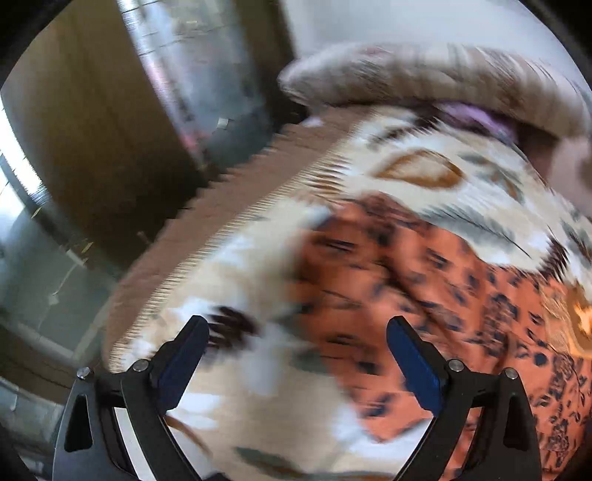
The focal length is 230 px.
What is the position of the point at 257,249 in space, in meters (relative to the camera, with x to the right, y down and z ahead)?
(-0.047, -0.006, 0.280)

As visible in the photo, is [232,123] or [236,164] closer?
[232,123]

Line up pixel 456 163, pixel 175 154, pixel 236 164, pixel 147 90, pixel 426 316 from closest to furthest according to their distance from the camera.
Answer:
pixel 426 316 < pixel 456 163 < pixel 147 90 < pixel 175 154 < pixel 236 164

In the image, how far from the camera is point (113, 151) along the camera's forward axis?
425mm

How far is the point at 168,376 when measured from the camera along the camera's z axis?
6.6 cm

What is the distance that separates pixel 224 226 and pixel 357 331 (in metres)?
0.238

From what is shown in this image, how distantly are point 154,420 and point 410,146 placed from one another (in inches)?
19.16

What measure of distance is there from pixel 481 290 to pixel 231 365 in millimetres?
272

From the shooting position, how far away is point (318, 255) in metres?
0.172

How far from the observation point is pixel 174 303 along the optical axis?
0.253 metres

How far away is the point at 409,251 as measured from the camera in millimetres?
167

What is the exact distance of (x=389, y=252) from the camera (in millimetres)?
175

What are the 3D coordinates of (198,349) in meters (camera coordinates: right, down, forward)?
(-0.046, 0.045, 0.095)

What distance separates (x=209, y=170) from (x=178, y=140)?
0.549 ft

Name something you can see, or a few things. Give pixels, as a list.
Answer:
- mirrored wooden cabinet (111, 111)

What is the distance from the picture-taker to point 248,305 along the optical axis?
23.6 centimetres

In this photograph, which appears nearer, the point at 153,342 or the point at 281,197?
the point at 153,342

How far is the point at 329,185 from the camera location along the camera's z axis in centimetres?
33.9
